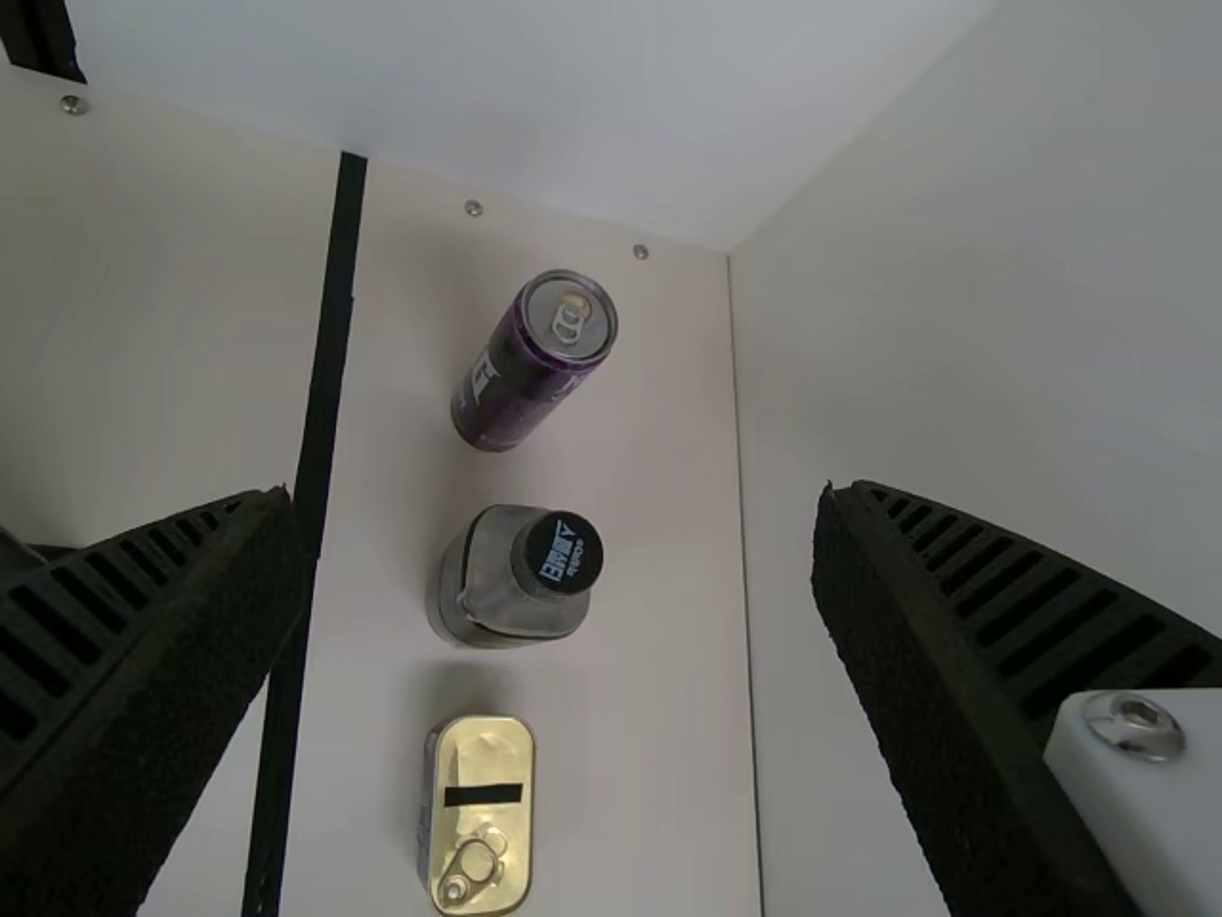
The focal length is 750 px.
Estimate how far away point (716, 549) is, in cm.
56.7
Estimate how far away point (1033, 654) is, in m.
0.075
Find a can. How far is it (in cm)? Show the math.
Pixel: (558, 329)
Endpoints: (497, 327), (566, 396)
Size in pixels = sqrt((566 - 497)^2 + (396 - 327)^2) = 98 px
Real size: about 5.3 cm
Distance from the camera = focal length * real size / size in pixels = 750 * 5.3 / 98 = 40.6 cm
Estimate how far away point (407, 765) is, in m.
0.435
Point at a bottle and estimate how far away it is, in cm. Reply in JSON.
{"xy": [510, 583], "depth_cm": 35.0}
